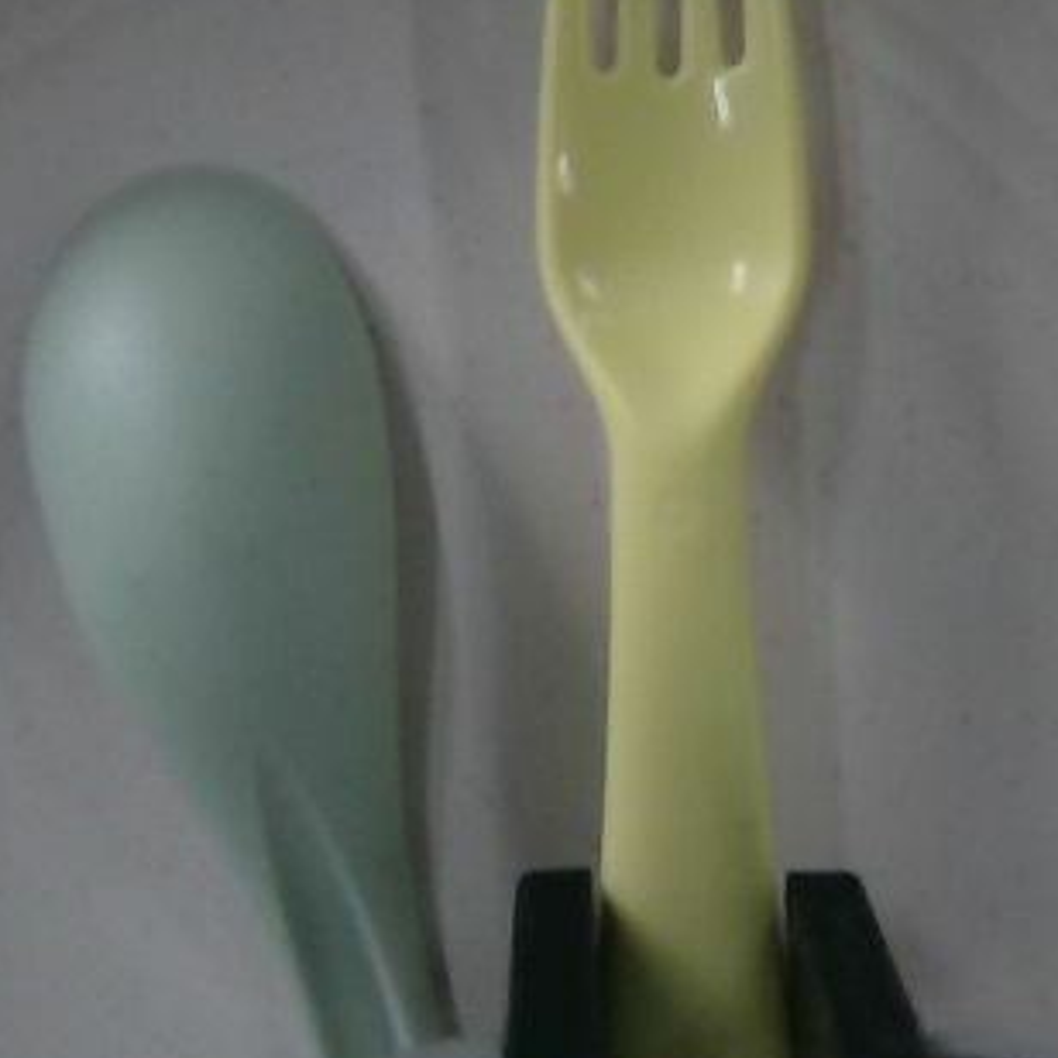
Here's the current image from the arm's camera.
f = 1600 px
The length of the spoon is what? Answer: 80 mm.
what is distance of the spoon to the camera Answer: 154 mm.
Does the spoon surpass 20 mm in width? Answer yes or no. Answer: Yes.
